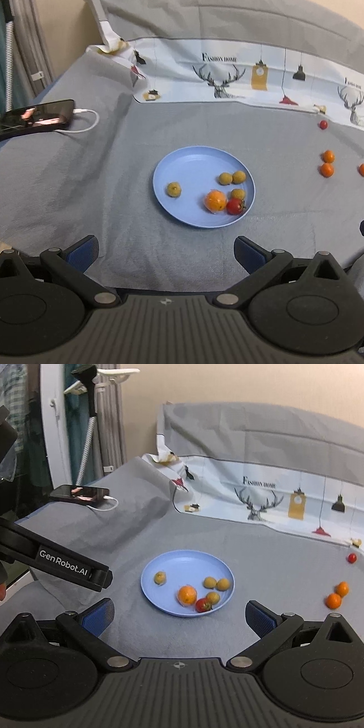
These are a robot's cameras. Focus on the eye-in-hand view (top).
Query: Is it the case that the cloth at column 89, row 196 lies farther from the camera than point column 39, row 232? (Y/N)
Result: Y
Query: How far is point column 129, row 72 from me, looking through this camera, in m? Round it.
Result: Relative to the camera, point column 129, row 72 sits at a depth of 0.47 meters.
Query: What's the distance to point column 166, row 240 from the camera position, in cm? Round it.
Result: The range from the camera to point column 166, row 240 is 33 centimeters.
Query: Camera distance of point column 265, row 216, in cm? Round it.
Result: The camera sees point column 265, row 216 at a depth of 37 centimeters.
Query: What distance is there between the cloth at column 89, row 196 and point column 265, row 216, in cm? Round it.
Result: The straight-line distance between the cloth at column 89, row 196 and point column 265, row 216 is 32 centimeters.
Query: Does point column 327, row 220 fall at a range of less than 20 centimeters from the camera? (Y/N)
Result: N
